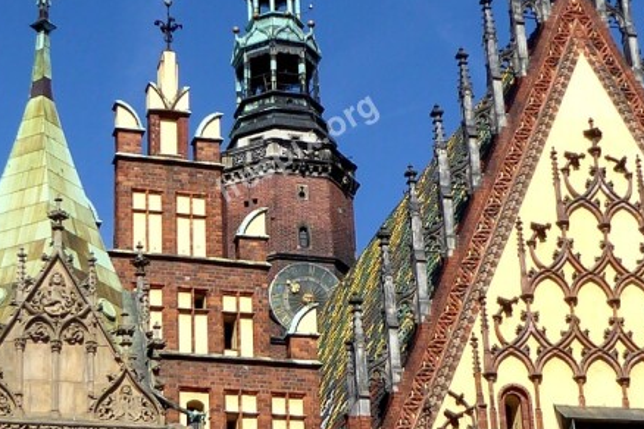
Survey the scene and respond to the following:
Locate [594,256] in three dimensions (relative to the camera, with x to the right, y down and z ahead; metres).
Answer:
(4.56, 0.70, 29.52)

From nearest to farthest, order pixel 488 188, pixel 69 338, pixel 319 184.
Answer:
pixel 69 338, pixel 488 188, pixel 319 184

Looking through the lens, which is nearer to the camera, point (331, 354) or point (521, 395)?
point (521, 395)

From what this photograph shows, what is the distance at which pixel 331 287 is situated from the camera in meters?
43.5

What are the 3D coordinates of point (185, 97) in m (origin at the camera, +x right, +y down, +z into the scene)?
(-2.26, -1.95, 29.42)

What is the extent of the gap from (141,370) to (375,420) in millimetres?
4426

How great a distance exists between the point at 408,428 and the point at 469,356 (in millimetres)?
1695

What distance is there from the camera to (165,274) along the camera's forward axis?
91.0ft

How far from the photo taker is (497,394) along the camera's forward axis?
28116mm

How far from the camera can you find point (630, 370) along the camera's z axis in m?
28.7

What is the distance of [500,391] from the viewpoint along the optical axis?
92.3ft

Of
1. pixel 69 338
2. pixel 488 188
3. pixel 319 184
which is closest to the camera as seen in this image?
pixel 69 338

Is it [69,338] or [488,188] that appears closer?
[69,338]

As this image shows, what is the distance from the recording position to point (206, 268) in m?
27.9

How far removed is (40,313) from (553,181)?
9666 millimetres

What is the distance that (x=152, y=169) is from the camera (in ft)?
94.0

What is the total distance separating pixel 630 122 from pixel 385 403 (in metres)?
7.09

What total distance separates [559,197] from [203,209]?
6.09 metres

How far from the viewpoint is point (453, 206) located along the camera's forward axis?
96.8ft

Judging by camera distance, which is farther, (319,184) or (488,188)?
(319,184)

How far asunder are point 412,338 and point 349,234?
55.9ft

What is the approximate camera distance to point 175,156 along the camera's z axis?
28822mm

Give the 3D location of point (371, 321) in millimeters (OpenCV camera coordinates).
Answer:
(894, 1933, 32074)
